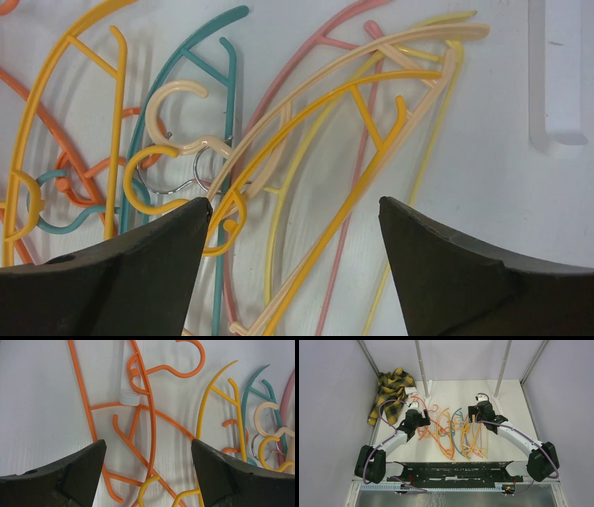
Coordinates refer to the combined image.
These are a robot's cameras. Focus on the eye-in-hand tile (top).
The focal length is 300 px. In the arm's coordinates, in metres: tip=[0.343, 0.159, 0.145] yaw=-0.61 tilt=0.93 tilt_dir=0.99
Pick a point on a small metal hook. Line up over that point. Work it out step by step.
Small metal hook: at (195, 168)
Going straight down, the gripper lands at: (299, 193)
Offset right in the image: about -0.098 m
Offset up in the image: about 0.024 m
Image right, in the arm's axes = (cos(yaw), sin(yaw)) = (cos(-0.61), sin(-0.61)) = (0.820, -0.573)
Image up, in the arm's axes = (-sin(yaw), cos(yaw)) = (0.573, 0.820)
Move = offset right * image right + offset up * image up = -0.098 * (0.820, -0.573) + 0.024 * (0.573, 0.820) = (-0.067, 0.076) m
Goal = tip + move = (0.343, 0.159) + (-0.067, 0.076) = (0.276, 0.235) m
Length of the move = sqrt((-0.067)^2 + 0.076^2) = 0.101 m
Lined up to begin with (within 0.02 m)? 0.101 >= 0.02, so no
